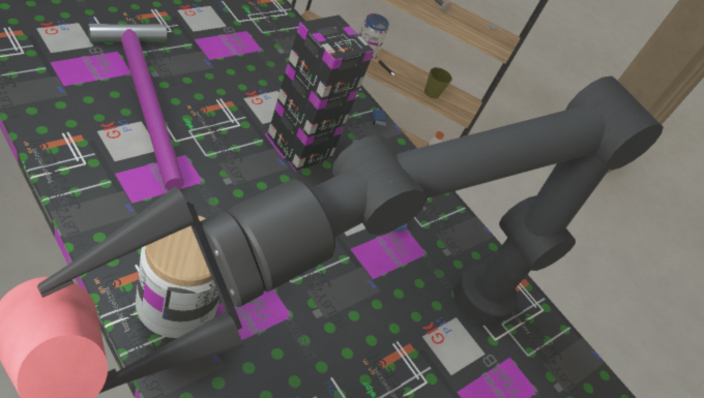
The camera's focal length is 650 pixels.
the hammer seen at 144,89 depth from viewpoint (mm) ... 901
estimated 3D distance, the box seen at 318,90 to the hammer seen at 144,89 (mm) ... 259
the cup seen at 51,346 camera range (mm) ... 408
